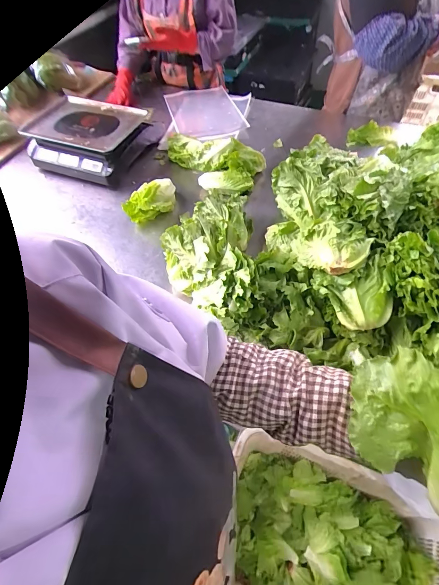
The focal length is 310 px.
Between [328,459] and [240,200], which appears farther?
[328,459]

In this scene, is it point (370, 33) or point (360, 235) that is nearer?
point (360, 235)

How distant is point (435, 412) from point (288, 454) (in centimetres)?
93.9

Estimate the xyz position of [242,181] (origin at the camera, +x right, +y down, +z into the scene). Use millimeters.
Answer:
(63, -310, 880)

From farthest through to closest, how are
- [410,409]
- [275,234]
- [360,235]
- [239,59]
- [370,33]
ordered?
[239,59], [370,33], [275,234], [360,235], [410,409]

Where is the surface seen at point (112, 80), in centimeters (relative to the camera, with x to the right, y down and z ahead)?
(-40.3, -80.0, 118.8)

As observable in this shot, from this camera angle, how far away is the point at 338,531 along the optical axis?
91.4 centimetres

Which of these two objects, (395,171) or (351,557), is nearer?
(395,171)

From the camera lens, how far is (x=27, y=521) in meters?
0.145

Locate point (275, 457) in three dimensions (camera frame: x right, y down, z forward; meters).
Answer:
(0.196, 0.581, 1.107)

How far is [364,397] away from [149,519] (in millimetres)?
231

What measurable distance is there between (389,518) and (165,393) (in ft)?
3.851

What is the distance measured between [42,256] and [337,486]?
1156 millimetres

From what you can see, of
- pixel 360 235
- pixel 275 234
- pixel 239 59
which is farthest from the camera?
pixel 239 59

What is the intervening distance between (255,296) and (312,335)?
125 mm

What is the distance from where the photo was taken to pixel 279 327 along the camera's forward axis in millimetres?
555

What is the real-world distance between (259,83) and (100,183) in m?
1.330

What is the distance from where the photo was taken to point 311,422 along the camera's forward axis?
1.078 ft

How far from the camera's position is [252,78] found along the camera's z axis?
1771 millimetres

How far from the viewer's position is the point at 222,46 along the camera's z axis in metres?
0.993

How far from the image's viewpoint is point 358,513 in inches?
39.68

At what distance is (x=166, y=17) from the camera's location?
0.951 meters

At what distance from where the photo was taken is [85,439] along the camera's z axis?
186 millimetres
